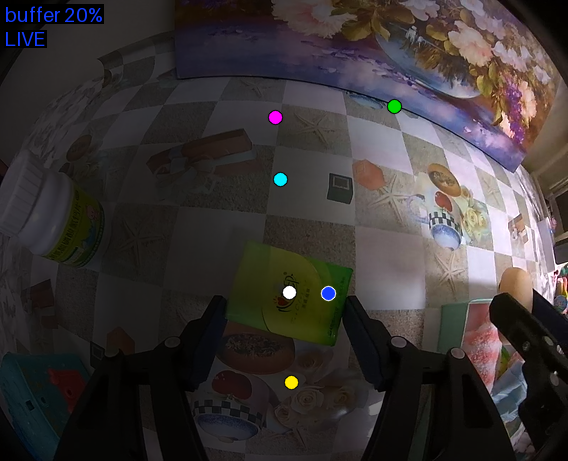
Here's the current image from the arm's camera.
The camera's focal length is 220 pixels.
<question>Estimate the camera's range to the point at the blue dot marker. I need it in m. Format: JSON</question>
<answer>{"estimate_m": 0.114}</answer>
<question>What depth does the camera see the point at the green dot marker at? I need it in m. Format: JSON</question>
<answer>{"estimate_m": 0.209}</answer>
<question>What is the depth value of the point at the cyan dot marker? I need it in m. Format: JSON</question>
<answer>{"estimate_m": 0.161}</answer>
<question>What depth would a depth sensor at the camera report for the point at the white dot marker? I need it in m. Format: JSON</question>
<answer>{"estimate_m": 0.112}</answer>
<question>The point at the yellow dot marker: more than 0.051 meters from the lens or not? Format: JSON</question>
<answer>{"estimate": true}</answer>
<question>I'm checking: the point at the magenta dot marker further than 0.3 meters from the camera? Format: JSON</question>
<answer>{"estimate": false}</answer>
